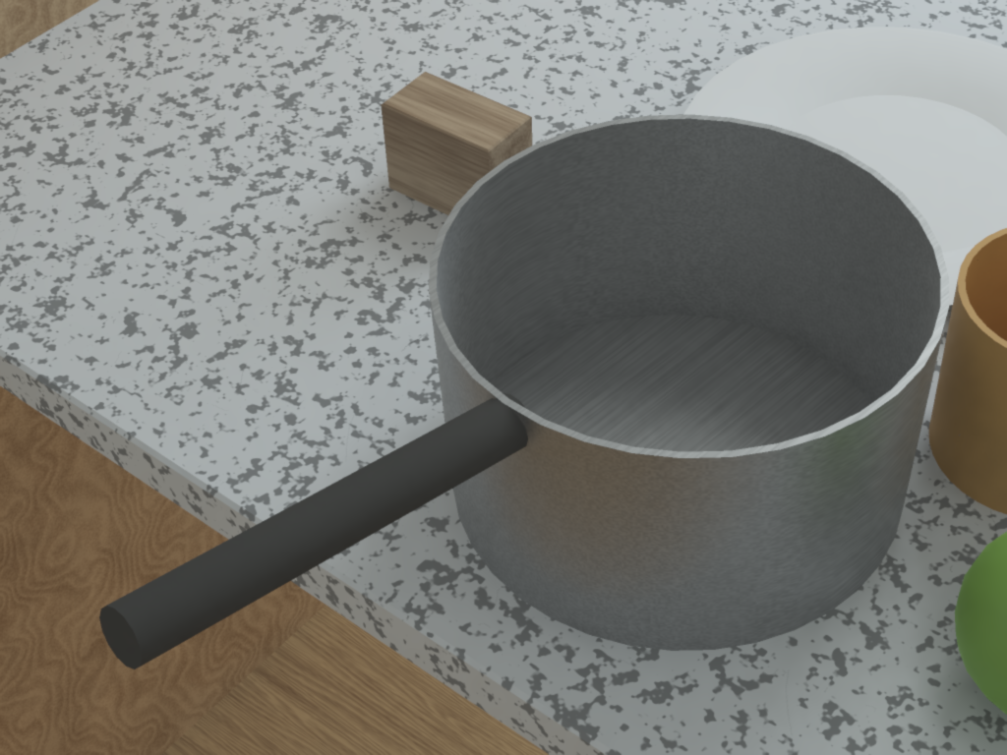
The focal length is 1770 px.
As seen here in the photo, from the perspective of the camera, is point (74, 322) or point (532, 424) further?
point (74, 322)

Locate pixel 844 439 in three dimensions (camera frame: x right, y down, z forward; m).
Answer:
(0.121, 0.022, 0.630)

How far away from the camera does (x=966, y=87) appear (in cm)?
94.3

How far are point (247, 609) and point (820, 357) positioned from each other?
0.779 m

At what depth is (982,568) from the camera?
2.129 ft

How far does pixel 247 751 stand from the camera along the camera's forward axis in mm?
1462

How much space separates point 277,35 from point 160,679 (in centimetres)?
60.8

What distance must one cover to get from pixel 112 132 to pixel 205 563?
456 millimetres

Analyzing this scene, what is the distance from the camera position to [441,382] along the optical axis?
2.326 ft

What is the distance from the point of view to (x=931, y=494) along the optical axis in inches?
29.60

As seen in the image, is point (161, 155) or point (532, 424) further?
point (161, 155)

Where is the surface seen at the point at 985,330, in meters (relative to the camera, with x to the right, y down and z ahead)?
(0.189, -0.018, 0.695)

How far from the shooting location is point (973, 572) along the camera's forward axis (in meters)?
0.655

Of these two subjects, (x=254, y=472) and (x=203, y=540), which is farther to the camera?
(x=203, y=540)

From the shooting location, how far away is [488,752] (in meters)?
1.453

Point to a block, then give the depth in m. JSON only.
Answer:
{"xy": [446, 140], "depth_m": 0.859}

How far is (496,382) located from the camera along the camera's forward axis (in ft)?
2.636

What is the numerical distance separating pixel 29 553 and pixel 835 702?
705mm
